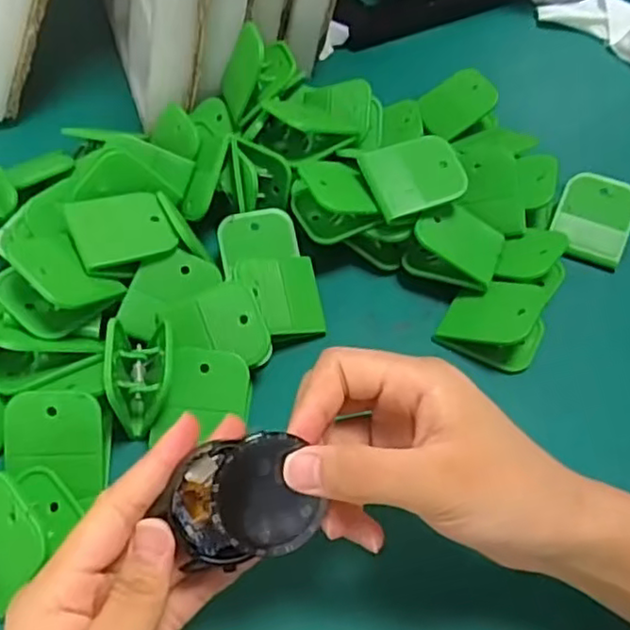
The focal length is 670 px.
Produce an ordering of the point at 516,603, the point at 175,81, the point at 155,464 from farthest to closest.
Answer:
the point at 175,81
the point at 516,603
the point at 155,464

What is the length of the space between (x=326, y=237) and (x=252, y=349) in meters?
0.09

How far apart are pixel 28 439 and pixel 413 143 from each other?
269 millimetres

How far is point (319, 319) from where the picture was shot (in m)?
0.39

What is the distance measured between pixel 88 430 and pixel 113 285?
0.265 ft

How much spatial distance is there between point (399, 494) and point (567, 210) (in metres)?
0.28

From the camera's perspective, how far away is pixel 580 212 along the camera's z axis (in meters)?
0.43

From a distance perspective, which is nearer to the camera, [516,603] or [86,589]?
[86,589]

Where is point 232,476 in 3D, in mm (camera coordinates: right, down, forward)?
(-29, 57, 233)

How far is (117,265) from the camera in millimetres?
361

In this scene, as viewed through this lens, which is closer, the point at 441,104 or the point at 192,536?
the point at 192,536

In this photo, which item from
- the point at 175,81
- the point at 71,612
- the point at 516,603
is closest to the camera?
the point at 71,612

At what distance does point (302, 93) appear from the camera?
0.47 metres

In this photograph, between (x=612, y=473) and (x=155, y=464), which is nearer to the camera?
(x=155, y=464)

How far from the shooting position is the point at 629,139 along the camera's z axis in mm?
526

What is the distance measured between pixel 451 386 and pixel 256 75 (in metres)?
0.28

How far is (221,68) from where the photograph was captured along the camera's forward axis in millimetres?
458

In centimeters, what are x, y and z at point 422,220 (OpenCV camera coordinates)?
(6.3, -5.6, 39.0)

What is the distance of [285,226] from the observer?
407 millimetres

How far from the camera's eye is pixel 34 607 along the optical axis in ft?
0.70

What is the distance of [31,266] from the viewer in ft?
1.07

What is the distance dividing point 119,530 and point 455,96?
0.39m

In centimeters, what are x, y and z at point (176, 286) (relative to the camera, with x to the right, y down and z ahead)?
(-7.8, -1.6, 37.4)
